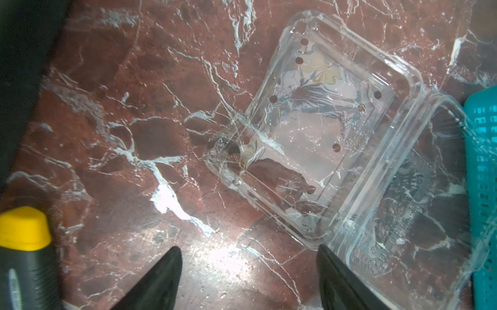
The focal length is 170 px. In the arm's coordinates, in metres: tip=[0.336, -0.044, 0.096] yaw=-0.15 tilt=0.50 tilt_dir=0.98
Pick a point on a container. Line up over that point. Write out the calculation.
Container: at (332, 154)
Where the gripper would land: (229, 206)
Error right in the picture ~ 0.114 m
Error up in the picture ~ 0.049 m
Picture right, in the arm's axes = (cos(yaw), sin(yaw)) = (cos(-0.15), sin(-0.15)) = (0.989, -0.149)
Picture up, in the arm's axes = (-sin(yaw), cos(yaw)) = (0.149, 0.989)
Move = error right * picture right + error up * picture up = 0.114 * (0.989, -0.149) + 0.049 * (0.149, 0.989) = (0.120, 0.031) m
Target = tip + move = (0.336, -0.044) + (0.120, 0.031) = (0.456, -0.013) m
Length of the move = sqrt(0.120**2 + 0.031**2) = 0.124 m
Lined up to begin with (within 0.02 m)? 0.124 >= 0.02, so no
